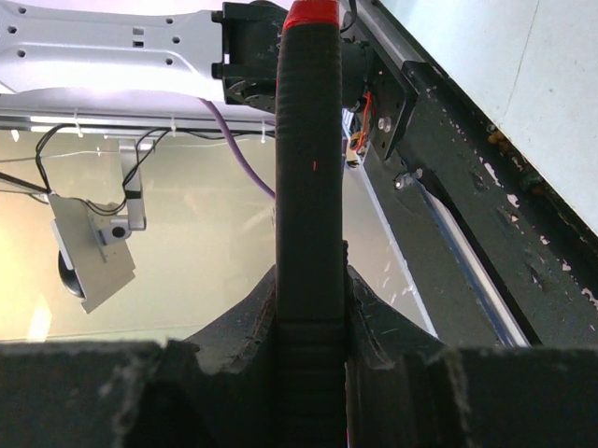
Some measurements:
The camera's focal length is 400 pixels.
Give me the range from the camera to pixel (92, 376). (in cm) Tell me briefly.
I'd estimate 3.4 centimetres.
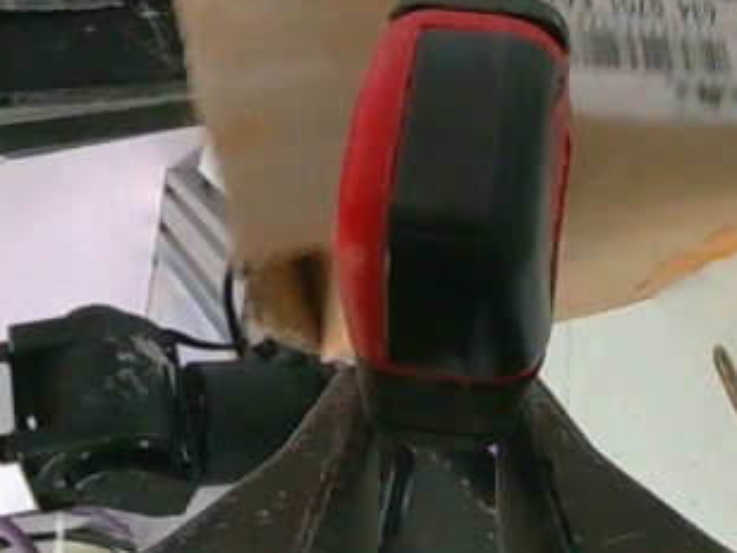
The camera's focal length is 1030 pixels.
Give me the range from the camera to pixel (369, 465). (in cm) Tell me briefly.
I'd estimate 10.4 centimetres.
